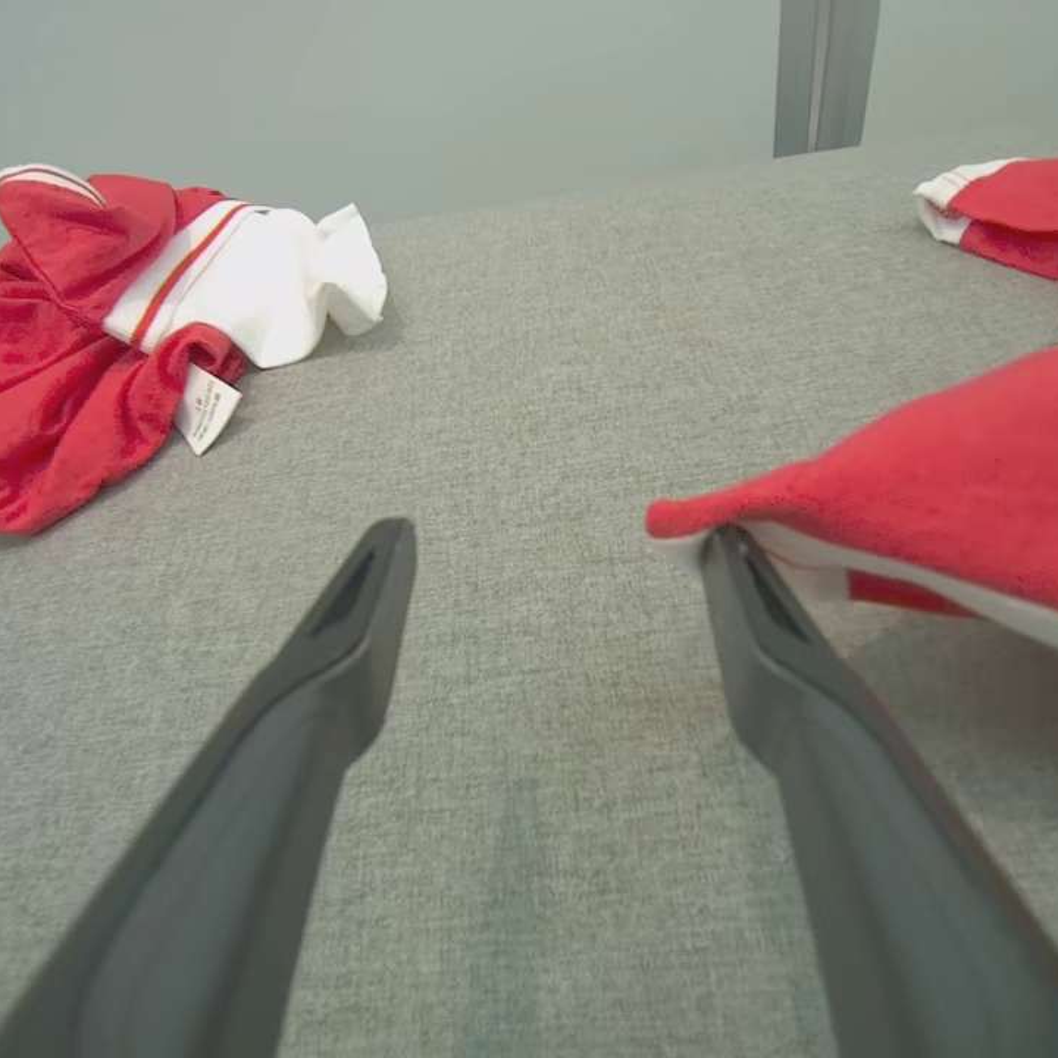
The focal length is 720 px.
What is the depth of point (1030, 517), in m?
0.100
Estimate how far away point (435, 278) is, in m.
0.307
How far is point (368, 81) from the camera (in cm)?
59.7
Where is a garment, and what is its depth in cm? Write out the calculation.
Position in the image: (155, 284)
Endpoints: (19, 166), (174, 417)
Size in the image = sqrt((174 - 19)**2 + (417 - 166)**2) = 295 px
Actual size ~ 10.3 cm
Depth = focal length * actual size / size in the image = 720 * 10.3 / 295 = 25.1 cm
